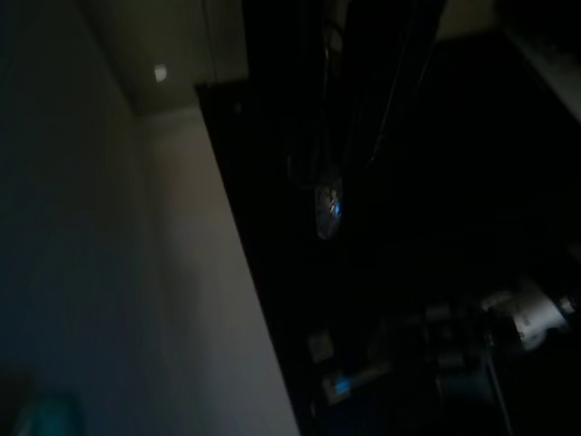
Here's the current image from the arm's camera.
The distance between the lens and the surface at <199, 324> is 81.4 centimeters.
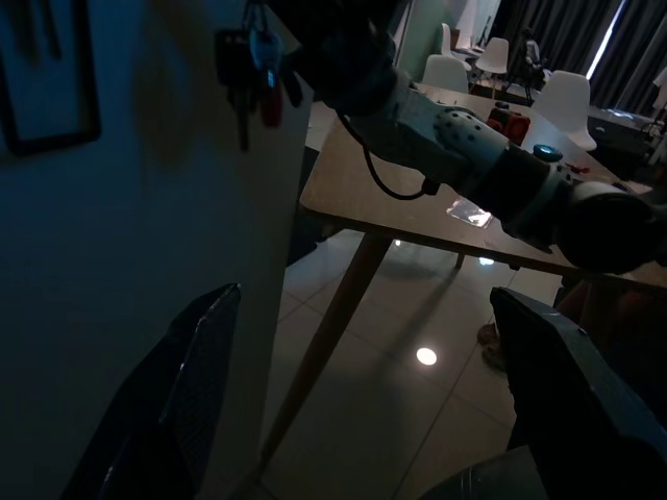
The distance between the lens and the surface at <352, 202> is 60.3 centimeters.
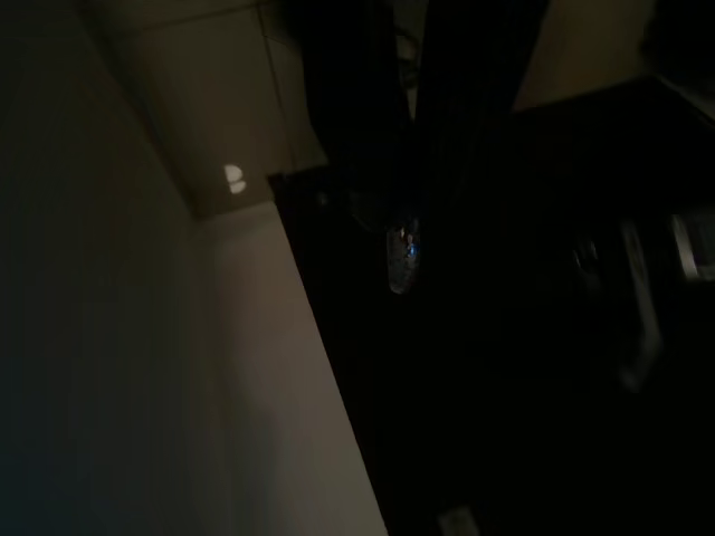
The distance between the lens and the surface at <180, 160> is 86.2 centimeters.
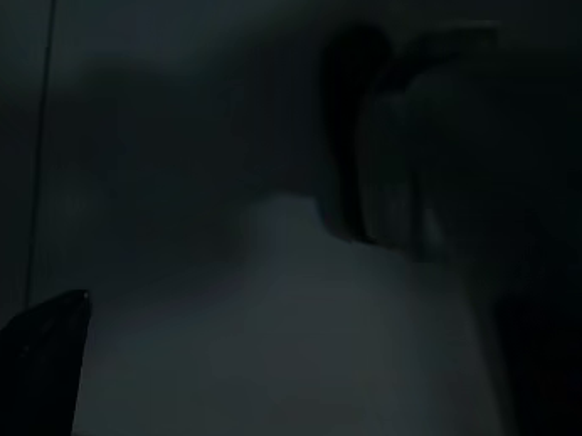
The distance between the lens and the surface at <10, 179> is 54.8 centimeters.
